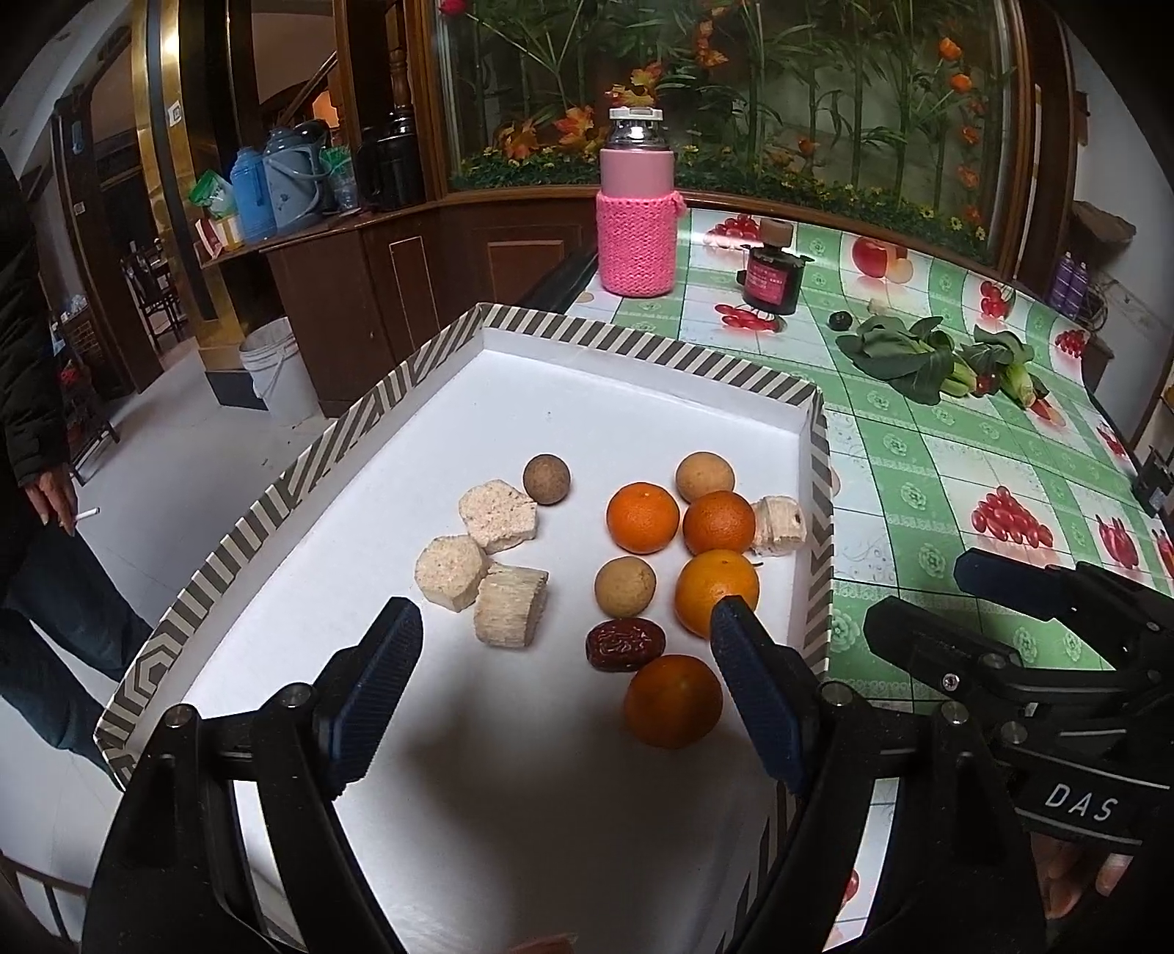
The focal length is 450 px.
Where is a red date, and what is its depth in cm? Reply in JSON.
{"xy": [617, 643], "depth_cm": 15.0}
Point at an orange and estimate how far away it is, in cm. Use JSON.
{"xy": [715, 574], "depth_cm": 15.3}
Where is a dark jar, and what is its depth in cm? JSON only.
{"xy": [772, 282], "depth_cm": 36.6}
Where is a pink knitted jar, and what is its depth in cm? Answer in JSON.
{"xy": [637, 230], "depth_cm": 35.7}
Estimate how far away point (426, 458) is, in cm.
23.1
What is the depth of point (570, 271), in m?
0.447
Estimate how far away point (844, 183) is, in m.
0.884
